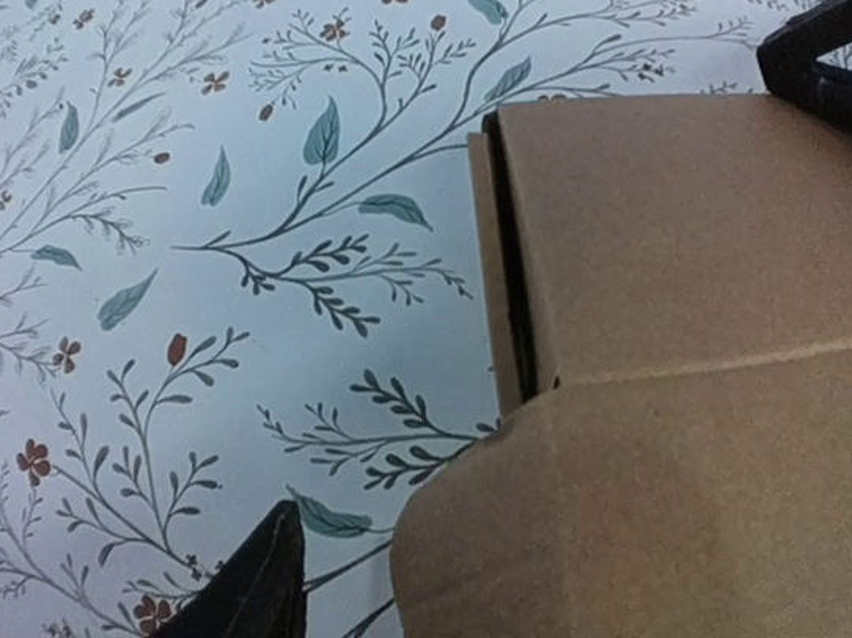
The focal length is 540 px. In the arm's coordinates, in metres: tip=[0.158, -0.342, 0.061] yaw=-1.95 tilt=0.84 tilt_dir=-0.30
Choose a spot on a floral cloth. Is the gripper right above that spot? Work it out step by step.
Floral cloth: at (206, 96)
Going straight down, the gripper lands at: (442, 509)
Offset right in the image ≈ -0.102 m
Offset up in the image ≈ 0.161 m
Image right, in the arm's axes = (cos(yaw), sin(yaw)) = (cos(-1.95), sin(-1.95)) = (-0.370, -0.929)
Image up, in the arm's axes = (-sin(yaw), cos(yaw)) = (0.929, -0.370)
Move = offset right × image right + offset up × image up = -0.102 × (-0.370, -0.929) + 0.161 × (0.929, -0.370) = (0.187, 0.035) m
Target = tip + move = (0.158, -0.342) + (0.187, 0.035) = (0.345, -0.307) m
Length of the move = √(0.187² + 0.035²) = 0.190 m
Lined up (within 0.02 m)? 0.190 ≥ 0.02, so no
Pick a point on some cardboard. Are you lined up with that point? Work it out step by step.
Cardboard: at (706, 264)
Going straight down, the gripper lands at: (442, 509)
Offset right in the image ≈ 0.051 m
Offset up in the image ≈ 0.044 m
Image right, in the arm's axes = (cos(yaw), sin(yaw)) = (cos(-1.95), sin(-1.95)) = (-0.370, -0.929)
Image up, in the arm's axes = (-sin(yaw), cos(yaw)) = (0.929, -0.370)
Move = offset right × image right + offset up × image up = 0.051 × (-0.370, -0.929) + 0.044 × (0.929, -0.370) = (0.022, -0.064) m
Target = tip + move = (0.158, -0.342) + (0.022, -0.064) = (0.180, -0.406) m
Length of the move = √(0.022² + (-0.064)²) = 0.068 m
Lined up (within 0.02 m)? 0.068 ≥ 0.02, so no
